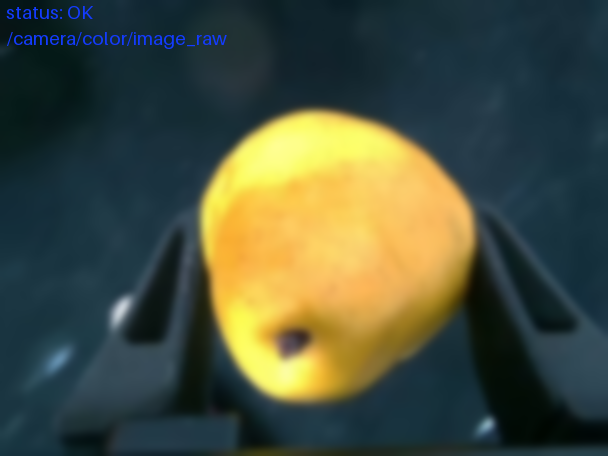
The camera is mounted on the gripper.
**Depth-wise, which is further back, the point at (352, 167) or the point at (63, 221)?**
the point at (63, 221)

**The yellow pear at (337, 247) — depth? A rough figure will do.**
8 centimetres

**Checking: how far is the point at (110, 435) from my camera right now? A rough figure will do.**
6 centimetres

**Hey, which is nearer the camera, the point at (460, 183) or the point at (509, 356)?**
the point at (509, 356)

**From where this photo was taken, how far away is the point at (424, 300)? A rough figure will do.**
9 centimetres

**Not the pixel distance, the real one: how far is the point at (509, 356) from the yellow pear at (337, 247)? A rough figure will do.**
4 centimetres

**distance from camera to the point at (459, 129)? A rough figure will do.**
21 centimetres

